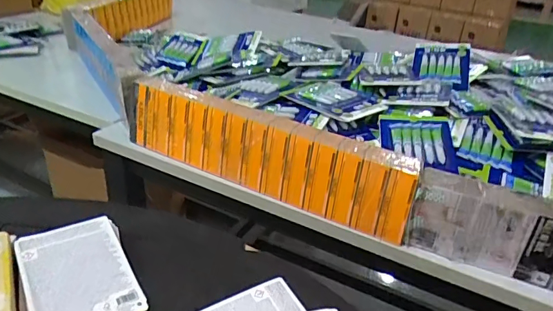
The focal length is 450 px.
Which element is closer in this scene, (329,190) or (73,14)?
(329,190)

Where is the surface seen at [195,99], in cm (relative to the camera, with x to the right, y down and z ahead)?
(-13.6, -9.5, 76.1)

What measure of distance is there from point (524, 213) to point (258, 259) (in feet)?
1.126

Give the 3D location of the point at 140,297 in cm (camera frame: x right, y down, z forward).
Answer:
(-16.0, 16.6, 53.0)

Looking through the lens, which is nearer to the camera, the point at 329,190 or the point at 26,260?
the point at 26,260

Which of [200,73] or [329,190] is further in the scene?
[200,73]

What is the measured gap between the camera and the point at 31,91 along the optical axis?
40.10 inches

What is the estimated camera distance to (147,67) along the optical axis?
1.123 m

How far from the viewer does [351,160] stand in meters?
0.632

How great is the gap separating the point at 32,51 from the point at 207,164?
0.754 m

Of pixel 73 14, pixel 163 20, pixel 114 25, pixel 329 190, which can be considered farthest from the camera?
pixel 163 20

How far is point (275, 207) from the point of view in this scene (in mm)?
723

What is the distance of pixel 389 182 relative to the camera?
0.614 m

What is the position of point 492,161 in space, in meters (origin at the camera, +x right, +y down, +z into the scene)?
(0.336, 0.010, 0.703)

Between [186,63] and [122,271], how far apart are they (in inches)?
27.02

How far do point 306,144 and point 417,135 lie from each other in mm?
196

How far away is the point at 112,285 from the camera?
53.7 cm

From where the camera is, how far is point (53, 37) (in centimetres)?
133.4

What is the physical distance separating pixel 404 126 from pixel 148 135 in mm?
451

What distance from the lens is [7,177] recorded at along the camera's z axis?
2.217 meters

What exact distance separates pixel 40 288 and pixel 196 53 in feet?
2.570

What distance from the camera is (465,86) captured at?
922mm

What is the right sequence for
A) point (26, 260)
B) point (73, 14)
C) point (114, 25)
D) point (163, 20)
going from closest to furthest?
point (26, 260)
point (73, 14)
point (114, 25)
point (163, 20)
